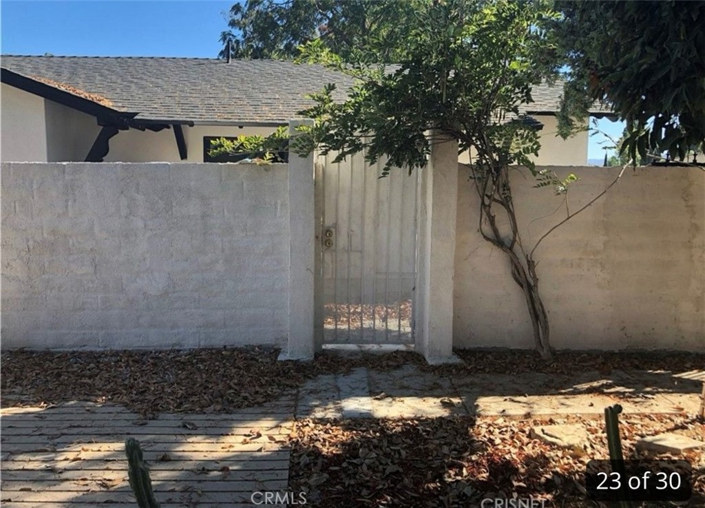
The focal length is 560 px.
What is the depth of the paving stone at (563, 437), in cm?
370.5
